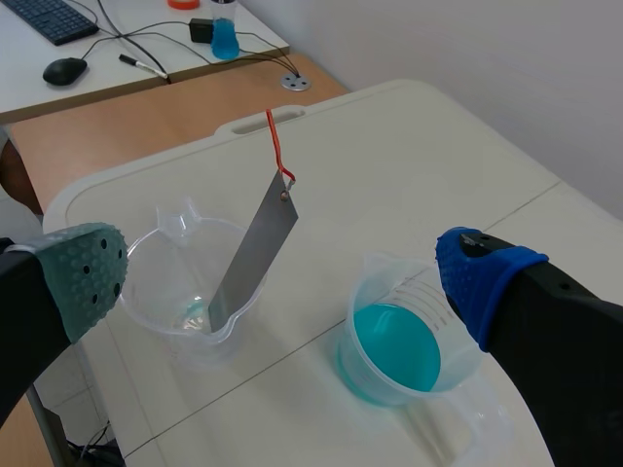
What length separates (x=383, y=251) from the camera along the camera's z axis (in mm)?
377

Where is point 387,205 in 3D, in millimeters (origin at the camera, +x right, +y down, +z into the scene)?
(76, -28, 415)

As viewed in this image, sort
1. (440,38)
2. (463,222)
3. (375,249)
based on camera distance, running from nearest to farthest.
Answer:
(375,249)
(463,222)
(440,38)

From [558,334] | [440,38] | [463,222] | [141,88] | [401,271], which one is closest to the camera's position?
[558,334]

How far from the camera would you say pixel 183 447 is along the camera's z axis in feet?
0.841

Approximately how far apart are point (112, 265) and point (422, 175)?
1.305 ft

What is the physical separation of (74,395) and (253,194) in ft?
3.462

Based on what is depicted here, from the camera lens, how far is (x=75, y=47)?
2.904 feet

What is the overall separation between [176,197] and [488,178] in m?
0.359

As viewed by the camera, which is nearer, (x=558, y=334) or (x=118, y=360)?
(x=558, y=334)

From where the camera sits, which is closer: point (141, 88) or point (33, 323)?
point (33, 323)

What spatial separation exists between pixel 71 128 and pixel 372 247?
675mm

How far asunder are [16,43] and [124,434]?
39.84 inches

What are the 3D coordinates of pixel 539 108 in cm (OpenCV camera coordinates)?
(35.2, -19.5, 59.7)

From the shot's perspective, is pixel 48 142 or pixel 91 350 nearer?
pixel 91 350

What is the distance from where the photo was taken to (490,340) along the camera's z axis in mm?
96

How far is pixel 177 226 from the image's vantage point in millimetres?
273

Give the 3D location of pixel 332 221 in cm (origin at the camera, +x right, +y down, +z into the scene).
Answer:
(1.5, -1.0, 39.3)

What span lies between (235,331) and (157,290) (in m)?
0.066

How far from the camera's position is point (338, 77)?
3.113 feet

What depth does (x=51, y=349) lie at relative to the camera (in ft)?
0.282

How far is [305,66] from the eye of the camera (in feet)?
3.197

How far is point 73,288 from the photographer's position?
0.297 feet
